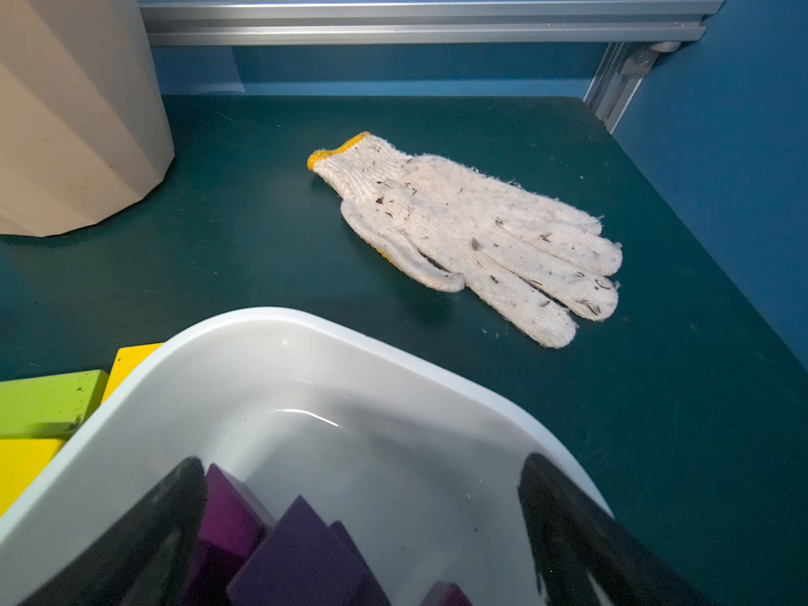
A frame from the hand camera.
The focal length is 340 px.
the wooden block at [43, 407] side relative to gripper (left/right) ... Left.
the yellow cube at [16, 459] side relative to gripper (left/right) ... Left.
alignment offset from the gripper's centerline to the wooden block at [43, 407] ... 6.0 in to the left, 1.3 in down.
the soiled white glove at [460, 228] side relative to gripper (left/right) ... Right.
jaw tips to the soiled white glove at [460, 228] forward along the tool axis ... 7.0 in.
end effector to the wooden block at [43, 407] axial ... 2.3 in.
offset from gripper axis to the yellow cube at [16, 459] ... 5.4 in to the left, 1.2 in down.
